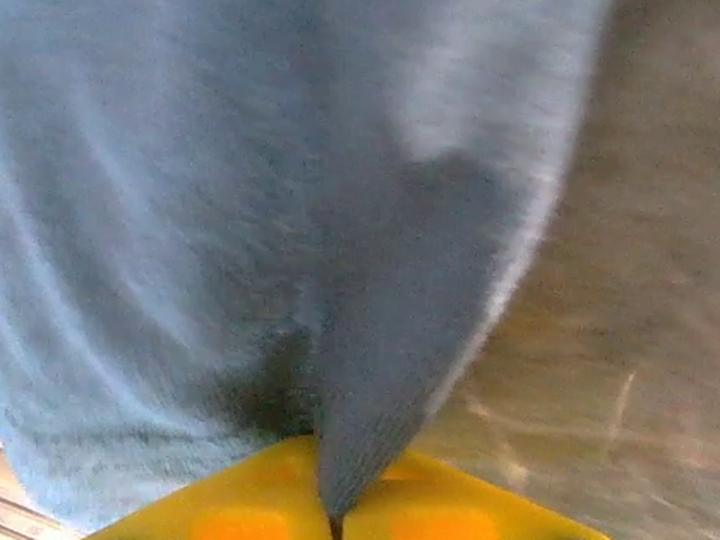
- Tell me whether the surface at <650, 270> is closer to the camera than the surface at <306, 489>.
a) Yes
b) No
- a
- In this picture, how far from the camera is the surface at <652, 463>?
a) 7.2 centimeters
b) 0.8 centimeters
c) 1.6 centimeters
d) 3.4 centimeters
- a
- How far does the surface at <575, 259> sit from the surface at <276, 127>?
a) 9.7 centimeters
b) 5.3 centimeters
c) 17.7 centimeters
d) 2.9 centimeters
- d
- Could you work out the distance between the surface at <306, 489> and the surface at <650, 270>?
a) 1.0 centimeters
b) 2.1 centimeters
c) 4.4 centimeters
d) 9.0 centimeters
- c
